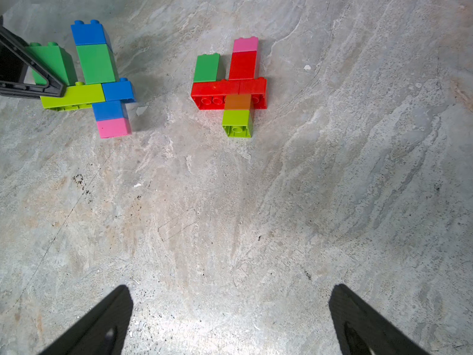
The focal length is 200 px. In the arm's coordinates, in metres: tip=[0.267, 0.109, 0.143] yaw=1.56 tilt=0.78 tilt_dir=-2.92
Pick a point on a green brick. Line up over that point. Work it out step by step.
Green brick: pixel (53, 61)
Spot straight below the gripper: (255, 266)
Offset right in the picture ≈ -0.211 m
Offset up in the picture ≈ 0.206 m
Picture right, in the arm's axes = (cos(yaw), sin(yaw)) = (cos(1.56), sin(1.56)) = (0.011, 1.000)
Picture up, in the arm's axes = (-sin(yaw), cos(yaw)) = (-1.000, 0.011)
Move = offset right · picture right + offset up · picture up = -0.211 · (0.011, 1.000) + 0.206 · (-1.000, 0.011) = (-0.208, -0.209) m
Goal = tip + move = (0.267, 0.109) + (-0.208, -0.209) = (0.059, -0.100) m
Distance to move = √((-0.208)² + (-0.209)²) = 0.295 m
Already lined up (within 0.02 m)? 0.295 ≥ 0.02, so no
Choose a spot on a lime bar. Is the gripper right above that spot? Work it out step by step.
Lime bar: pixel (73, 98)
Spot straight below the gripper: (255, 266)
Offset right in the picture ≈ -0.201 m
Offset up in the picture ≈ 0.175 m
Picture right, in the arm's axes = (cos(yaw), sin(yaw)) = (cos(1.56), sin(1.56)) = (0.011, 1.000)
Picture up, in the arm's axes = (-sin(yaw), cos(yaw)) = (-1.000, 0.011)
Move = offset right · picture right + offset up · picture up = -0.201 · (0.011, 1.000) + 0.175 · (-1.000, 0.011) = (-0.177, -0.199) m
Goal = tip + move = (0.267, 0.109) + (-0.177, -0.199) = (0.090, -0.090) m
Distance to move = √((-0.177)² + (-0.199)²) = 0.266 m
Lined up (within 0.02 m)? 0.266 ≥ 0.02, so no
